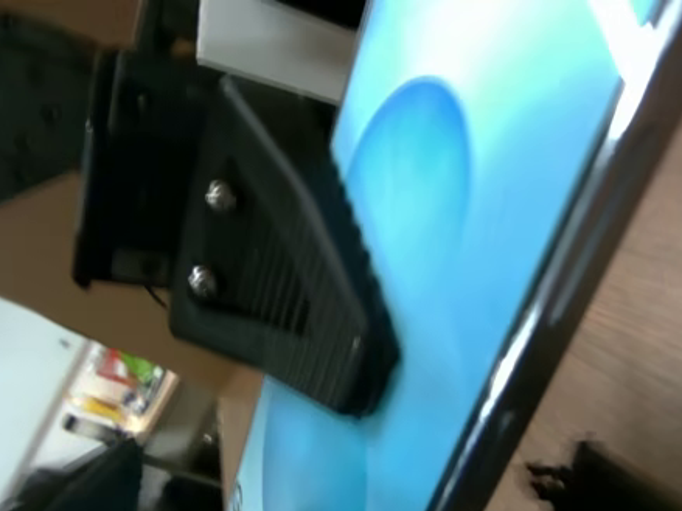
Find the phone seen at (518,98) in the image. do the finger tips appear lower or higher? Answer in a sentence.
The finger tips are lower in the image.
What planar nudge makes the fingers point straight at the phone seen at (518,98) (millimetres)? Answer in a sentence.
Before approaching the phone seen at (518,98), the arm must first move 18 millimeters right and 66 millimeters up.
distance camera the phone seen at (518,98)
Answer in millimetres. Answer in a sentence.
In this image, the depth of the phone seen at (518,98) is roughly 53 millimeters.
